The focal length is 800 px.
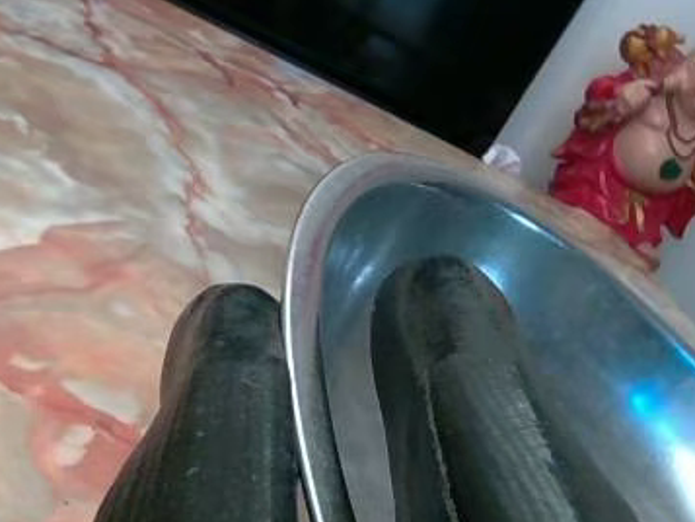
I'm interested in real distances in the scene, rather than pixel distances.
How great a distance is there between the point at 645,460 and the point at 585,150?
4.301 ft

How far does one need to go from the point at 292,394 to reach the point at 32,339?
10.72 inches

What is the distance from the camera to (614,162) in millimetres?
1441

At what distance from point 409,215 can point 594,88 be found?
1358mm

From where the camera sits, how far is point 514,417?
0.225 ft

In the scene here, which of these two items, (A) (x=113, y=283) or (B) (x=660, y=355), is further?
(A) (x=113, y=283)

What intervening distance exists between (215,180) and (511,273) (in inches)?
15.32

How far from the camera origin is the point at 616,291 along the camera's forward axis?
21.5 centimetres

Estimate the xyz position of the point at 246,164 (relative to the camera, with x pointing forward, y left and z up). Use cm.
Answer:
(62.2, 8.1, 7.5)

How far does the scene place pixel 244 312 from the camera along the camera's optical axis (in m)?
0.090

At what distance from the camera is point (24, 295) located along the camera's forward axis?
0.345 metres

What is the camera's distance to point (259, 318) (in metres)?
0.090

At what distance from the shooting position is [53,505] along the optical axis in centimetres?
26.0

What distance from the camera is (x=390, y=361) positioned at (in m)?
0.093

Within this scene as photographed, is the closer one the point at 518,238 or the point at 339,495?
the point at 339,495

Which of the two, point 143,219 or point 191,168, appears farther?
point 191,168

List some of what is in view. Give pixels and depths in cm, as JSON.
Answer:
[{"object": "plate", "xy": [583, 400], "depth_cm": 21.3}]

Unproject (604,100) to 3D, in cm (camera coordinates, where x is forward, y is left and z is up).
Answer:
(139.0, -43.3, 27.2)
